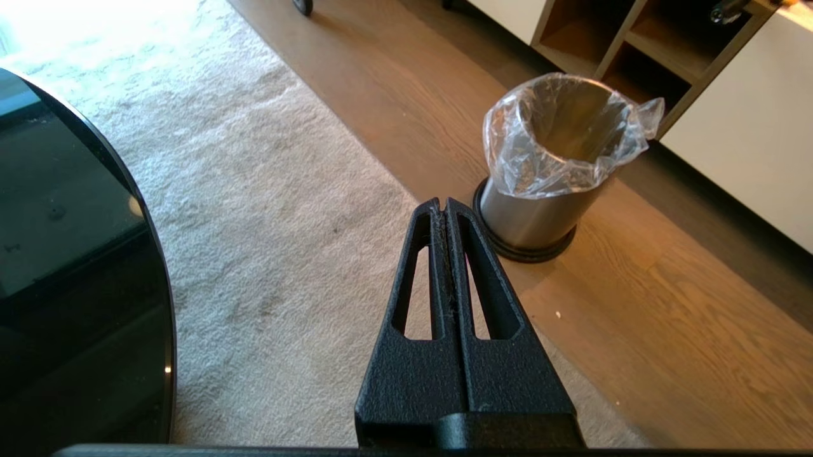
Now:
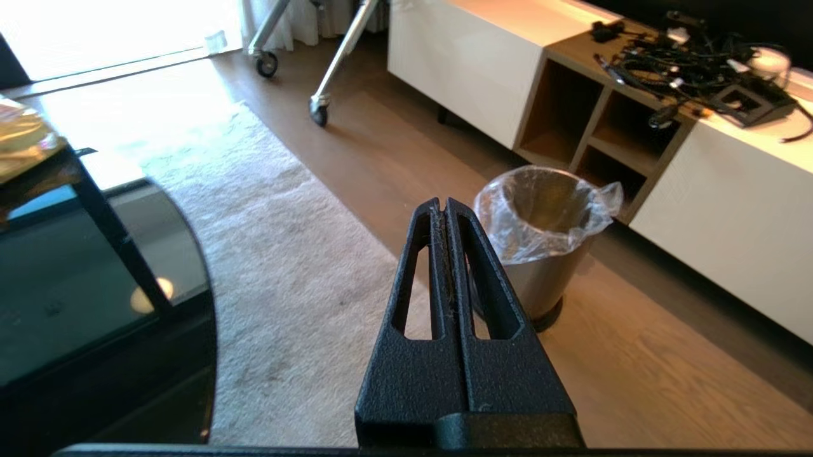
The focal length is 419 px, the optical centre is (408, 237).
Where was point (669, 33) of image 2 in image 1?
out of view
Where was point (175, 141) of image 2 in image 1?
[135, 37]
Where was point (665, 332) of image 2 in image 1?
[683, 258]
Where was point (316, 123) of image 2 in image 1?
[299, 11]
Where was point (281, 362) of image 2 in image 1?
[273, 296]
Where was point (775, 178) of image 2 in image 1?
out of view
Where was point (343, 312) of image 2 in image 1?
[337, 240]
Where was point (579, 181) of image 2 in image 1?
[612, 94]
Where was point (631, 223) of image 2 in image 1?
[663, 138]
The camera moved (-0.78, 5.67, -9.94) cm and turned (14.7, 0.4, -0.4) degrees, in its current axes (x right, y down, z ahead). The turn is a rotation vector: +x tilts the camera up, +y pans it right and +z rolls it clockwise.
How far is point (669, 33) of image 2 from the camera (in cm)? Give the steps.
Same point in image 1: out of view, so can't triangulate
Estimated depth ~ 104.8 cm
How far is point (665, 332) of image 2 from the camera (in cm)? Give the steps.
Same point in image 1: (683, 258)
Lens distortion: small
Without the rotation = (683, 258) rotated by (-14.7, -0.4, 0.4) degrees = (691, 371)
Parallax in y = 371 - 332 = 39 px
Pixels from centre = 371 - 237 = 134 px
Depth = (focal length * move down - pixels from centre * move ahead) / parallax = (419 * 5.67 - 134 * (-9.94)) / 39 = (2375.73 - (-1331.96)) / 39 = 3707.69 / 39 = 95.1 cm
